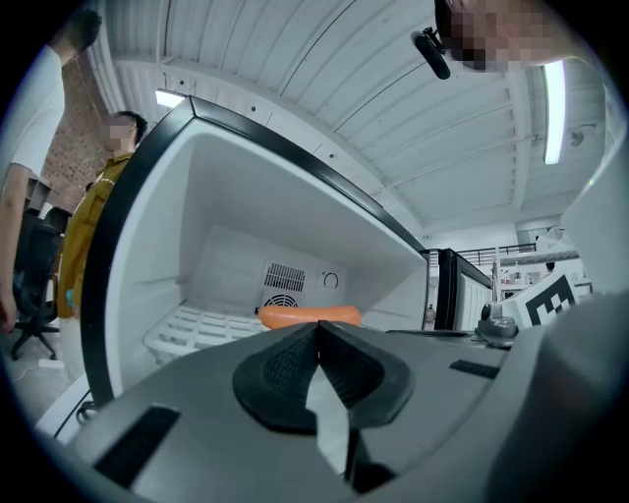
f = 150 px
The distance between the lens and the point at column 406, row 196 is 225 cm.
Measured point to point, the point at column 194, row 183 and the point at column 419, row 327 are 37 cm apart.
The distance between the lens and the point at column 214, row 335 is 12 cm.
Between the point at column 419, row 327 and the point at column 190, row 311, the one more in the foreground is the point at column 190, row 311.
